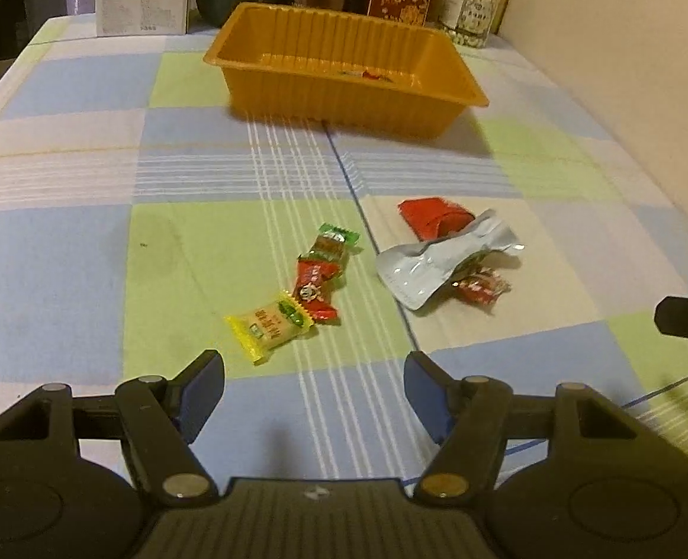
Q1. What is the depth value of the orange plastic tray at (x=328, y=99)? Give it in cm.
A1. Maybe 39.7 centimetres.

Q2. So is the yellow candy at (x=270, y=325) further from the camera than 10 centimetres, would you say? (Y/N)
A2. Y

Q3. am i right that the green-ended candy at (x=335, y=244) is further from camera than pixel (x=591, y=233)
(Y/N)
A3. N

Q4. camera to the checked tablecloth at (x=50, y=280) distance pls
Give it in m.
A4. That's 0.247 metres.

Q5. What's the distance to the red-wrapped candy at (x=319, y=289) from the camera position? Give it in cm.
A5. 27.6 centimetres.

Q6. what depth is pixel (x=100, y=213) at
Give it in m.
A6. It's 0.293 metres away.

